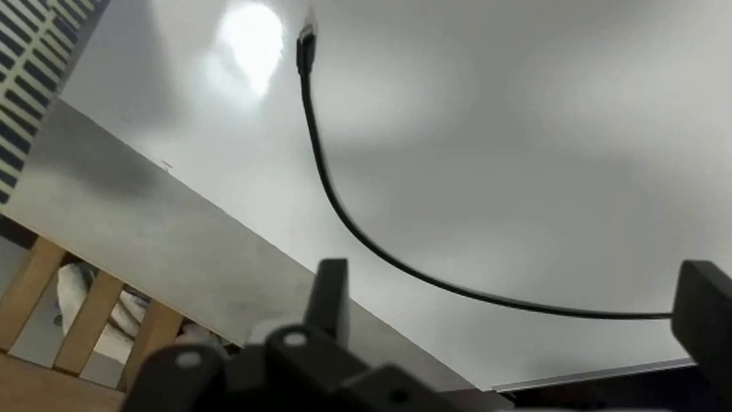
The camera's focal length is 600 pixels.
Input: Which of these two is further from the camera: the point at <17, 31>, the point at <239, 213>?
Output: The point at <239, 213>
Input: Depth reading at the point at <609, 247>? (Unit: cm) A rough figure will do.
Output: 37 cm
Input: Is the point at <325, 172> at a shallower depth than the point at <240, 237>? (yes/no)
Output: Yes
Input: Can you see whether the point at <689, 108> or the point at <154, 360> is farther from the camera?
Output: The point at <689, 108>
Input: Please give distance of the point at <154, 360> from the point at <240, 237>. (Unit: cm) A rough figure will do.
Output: 31 cm
